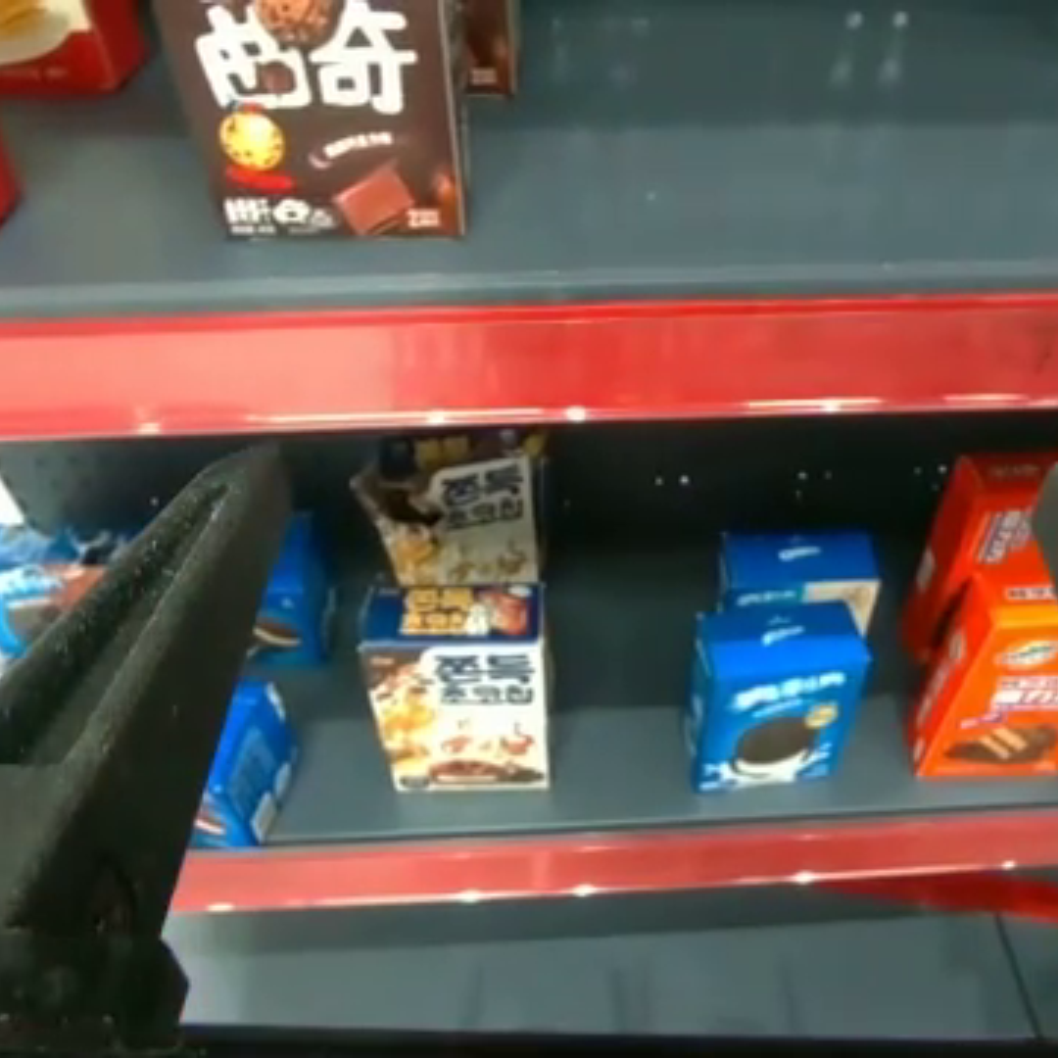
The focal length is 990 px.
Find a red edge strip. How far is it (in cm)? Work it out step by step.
Position in the image: (254, 371)
Endpoints: (583, 307), (586, 418)
Size in the image = sqrt((586 - 583)^2 + (418 - 307)^2) = 111 px
True size ≈ 3.8 cm
Depth = focal length * true size / size in the image = 990 * 3.8 / 111 = 33.9 cm
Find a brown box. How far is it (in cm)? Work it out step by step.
Position in the image: (321, 83)
Endpoints: (189, 119), (456, 119)
Size in the image = 456 - 189 = 267 px
True size ≈ 8.9 cm
Depth = focal length * true size / size in the image = 990 * 8.9 / 267 = 33.0 cm
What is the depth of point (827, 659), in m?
0.583
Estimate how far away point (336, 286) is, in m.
0.338
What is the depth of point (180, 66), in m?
0.316
